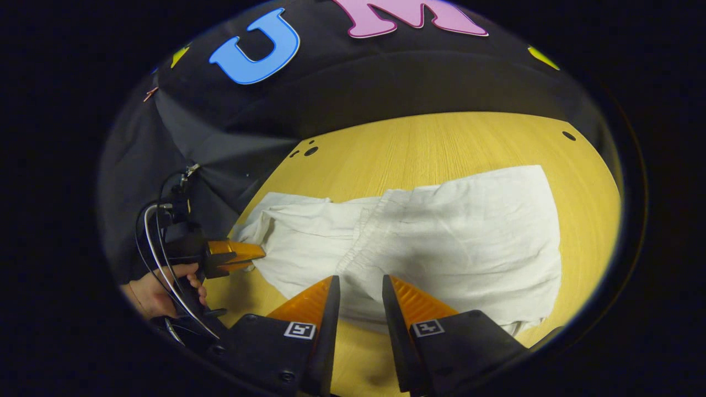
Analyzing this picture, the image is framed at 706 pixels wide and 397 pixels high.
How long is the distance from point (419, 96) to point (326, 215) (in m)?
0.455

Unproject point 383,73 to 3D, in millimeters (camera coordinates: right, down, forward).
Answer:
(79, -392, 345)

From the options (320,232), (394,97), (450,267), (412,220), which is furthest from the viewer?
(394,97)

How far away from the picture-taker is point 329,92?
17.17 inches

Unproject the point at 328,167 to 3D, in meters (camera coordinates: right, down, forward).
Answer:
(-0.068, -0.106, 0.460)

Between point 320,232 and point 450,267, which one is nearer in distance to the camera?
point 450,267

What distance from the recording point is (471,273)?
15.3cm

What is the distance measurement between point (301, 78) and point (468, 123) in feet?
1.653

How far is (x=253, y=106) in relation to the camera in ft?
1.548

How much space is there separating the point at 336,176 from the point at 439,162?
238 mm

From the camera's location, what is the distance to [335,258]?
24.9 cm

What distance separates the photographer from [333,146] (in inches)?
21.40

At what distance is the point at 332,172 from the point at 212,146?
1.843 feet

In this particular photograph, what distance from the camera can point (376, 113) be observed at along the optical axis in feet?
1.665

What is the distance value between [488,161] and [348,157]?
343mm

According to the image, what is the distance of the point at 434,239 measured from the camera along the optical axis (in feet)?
0.657

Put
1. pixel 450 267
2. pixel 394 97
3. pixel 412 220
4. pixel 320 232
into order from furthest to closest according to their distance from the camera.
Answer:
pixel 394 97, pixel 320 232, pixel 412 220, pixel 450 267

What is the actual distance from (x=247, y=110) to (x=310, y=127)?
271mm

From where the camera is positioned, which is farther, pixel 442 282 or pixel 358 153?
pixel 358 153

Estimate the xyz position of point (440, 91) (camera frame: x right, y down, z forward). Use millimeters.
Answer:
(245, -357, 362)

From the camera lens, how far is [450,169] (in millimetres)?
294

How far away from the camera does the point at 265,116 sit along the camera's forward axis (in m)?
0.525

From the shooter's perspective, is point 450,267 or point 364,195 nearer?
point 450,267
